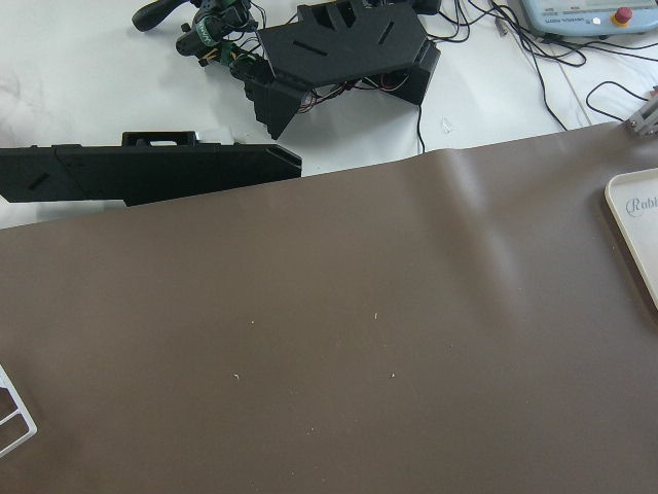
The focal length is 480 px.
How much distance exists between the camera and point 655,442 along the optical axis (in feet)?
1.82

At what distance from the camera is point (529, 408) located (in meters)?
0.56

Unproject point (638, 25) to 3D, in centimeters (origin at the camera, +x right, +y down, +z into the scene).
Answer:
(59.0, -42.8, 90.5)

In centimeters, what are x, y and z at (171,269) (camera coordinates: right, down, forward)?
(-18.9, 2.3, 57.1)

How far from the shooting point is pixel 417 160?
66.1 cm

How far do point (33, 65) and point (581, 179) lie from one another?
87.2 cm

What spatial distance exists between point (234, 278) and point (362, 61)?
0.36 meters

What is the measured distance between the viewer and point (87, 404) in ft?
1.67

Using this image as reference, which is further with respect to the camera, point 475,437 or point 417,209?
point 417,209

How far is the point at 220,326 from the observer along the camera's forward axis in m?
0.55

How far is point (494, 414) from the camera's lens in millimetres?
549

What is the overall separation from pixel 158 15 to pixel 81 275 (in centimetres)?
48.2

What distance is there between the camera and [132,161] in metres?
0.58

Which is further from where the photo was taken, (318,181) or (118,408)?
(318,181)

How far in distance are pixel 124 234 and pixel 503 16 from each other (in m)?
0.82

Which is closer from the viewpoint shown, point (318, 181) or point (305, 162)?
point (318, 181)

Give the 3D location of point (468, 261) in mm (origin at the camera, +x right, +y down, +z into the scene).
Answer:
(178, 16, 615)

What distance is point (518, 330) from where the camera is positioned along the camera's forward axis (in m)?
0.59

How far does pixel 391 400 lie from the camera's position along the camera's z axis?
54.3 centimetres

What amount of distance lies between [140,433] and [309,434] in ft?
0.59

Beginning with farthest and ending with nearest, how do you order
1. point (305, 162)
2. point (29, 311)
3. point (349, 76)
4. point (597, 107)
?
point (597, 107) > point (305, 162) > point (349, 76) > point (29, 311)

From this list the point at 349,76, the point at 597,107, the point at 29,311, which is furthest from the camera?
the point at 597,107

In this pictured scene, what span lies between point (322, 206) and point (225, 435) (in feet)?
0.97
